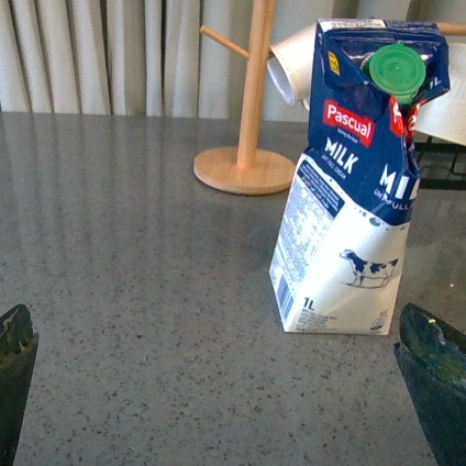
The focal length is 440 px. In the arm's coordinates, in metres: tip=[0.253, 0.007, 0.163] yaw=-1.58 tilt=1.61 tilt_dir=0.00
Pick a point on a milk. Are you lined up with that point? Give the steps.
Milk: pixel (355, 179)
Going straight down, the gripper lands: below the picture
Error right in the picture ≈ 0.100 m
Error up in the picture ≈ 0.154 m
Picture right, in the arm's axes = (cos(yaw), sin(yaw)) = (cos(-1.58), sin(-1.58)) = (-0.009, -1.000)
Picture up, in the arm's axes = (-sin(yaw), cos(yaw)) = (1.000, -0.009)
Move = error right · picture right + error up · picture up = 0.100 · (-0.009, -1.000) + 0.154 · (1.000, -0.009) = (0.153, -0.101) m
Target = tip + move = (0.253, 0.007) + (0.153, -0.101) = (0.406, -0.094) m
Distance to move = √(0.153² + (-0.101)²) = 0.183 m
Lined up (within 0.02 m)? 0.183 ≥ 0.02, so no
